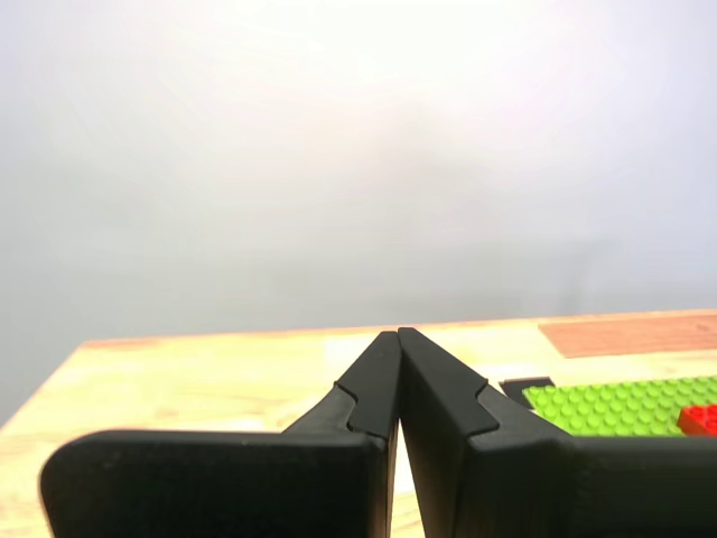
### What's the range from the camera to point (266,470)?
Depth: 3.5 centimeters.

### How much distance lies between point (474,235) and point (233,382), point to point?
About 77.8 centimeters.

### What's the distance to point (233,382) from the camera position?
It's 45.1 centimeters away.

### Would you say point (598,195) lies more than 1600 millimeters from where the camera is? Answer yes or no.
No

